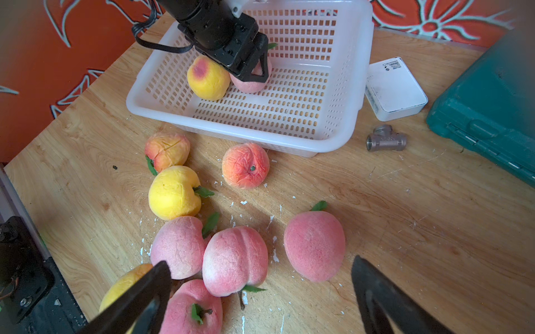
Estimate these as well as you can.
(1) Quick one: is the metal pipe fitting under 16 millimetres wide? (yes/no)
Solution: no
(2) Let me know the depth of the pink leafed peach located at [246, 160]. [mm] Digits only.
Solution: 264
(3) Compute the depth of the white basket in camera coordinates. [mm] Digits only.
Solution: 346
